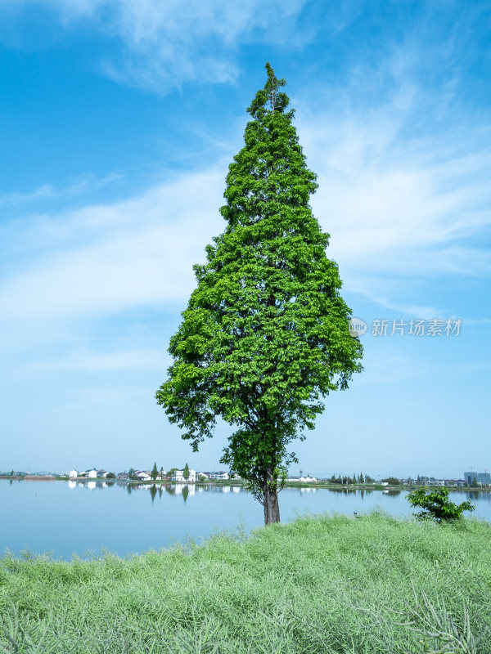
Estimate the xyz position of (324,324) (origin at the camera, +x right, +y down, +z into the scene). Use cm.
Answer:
(275, -10, 1486)

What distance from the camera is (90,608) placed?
4680mm

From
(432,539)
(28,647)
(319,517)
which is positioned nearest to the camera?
(28,647)

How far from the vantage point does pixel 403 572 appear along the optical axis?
6.39 m

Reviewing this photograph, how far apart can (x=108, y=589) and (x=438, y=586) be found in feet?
13.5

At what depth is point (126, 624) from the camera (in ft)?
12.1

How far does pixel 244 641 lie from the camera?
3.48m

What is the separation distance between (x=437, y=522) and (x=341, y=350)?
22.9 ft

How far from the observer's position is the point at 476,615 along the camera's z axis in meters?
3.62

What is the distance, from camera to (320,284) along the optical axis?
51.6 feet

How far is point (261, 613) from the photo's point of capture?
3518 millimetres

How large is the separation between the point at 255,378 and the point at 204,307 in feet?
11.7

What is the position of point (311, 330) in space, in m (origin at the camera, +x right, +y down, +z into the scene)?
(2.24, 0.13, 14.52)

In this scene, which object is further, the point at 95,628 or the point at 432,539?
the point at 432,539

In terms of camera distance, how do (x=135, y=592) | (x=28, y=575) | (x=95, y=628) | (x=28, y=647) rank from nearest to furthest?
(x=28, y=647) < (x=95, y=628) < (x=135, y=592) < (x=28, y=575)

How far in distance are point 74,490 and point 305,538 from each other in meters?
60.3

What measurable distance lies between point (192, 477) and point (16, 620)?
7833 centimetres

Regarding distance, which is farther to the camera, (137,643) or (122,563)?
(122,563)

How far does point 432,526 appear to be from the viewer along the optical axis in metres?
11.1

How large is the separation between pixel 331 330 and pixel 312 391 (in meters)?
2.20

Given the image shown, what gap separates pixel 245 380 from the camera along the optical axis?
1401 cm

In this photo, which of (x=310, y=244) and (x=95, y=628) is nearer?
(x=95, y=628)

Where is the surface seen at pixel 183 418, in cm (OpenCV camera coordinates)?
(-234, 346, 1616)
